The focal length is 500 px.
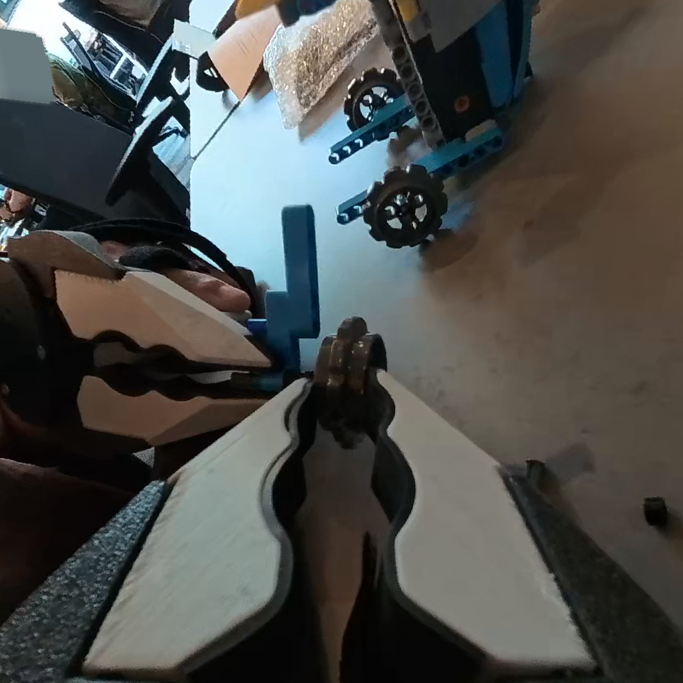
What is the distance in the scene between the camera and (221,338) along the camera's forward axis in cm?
16.5

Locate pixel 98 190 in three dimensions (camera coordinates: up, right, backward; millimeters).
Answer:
(320, -562, -1243)

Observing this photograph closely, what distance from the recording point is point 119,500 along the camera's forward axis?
1.194ft

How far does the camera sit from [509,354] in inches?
7.57

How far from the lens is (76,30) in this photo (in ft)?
15.061

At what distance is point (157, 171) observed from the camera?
1430 millimetres

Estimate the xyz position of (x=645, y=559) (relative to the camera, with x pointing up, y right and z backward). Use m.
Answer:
(-0.059, 0.081, -0.124)

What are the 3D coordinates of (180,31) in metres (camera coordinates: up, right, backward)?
(0.521, -0.286, -1.004)

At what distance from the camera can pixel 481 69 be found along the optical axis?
24.8 centimetres

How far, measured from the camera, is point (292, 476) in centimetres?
10.3

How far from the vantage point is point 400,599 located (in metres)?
0.065

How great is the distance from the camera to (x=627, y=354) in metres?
0.160
